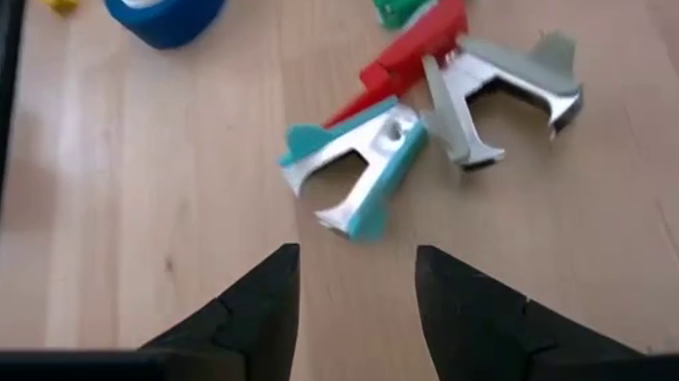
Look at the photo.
The teal staple remover at [392, 149] is how far from the small red stapler at [415, 56]? Answer in a sentence.
=> That's roughly 1.5 inches.
How far away does the grey staple remover at [502, 79] sit from the point where this was shot? Tell me briefly.
=> 5.8 inches, roughly.
Depth difference? the small red stapler at [415, 56] vs. pixel [651, 169]. Answer in a sentence.
=> The gap is 0.9 inches.
How much distance separates the camera from the teal staple remover at [392, 149]? Tell me briefly.
=> 6.0 inches from the camera.
How far away from the viewer does pixel [22, 255] sit? Tell me briefly.
=> About 8.7 inches.
Say whether pixel [90, 339] is located less than 13 inches from the camera that shot this. Return a boolean.
=> True
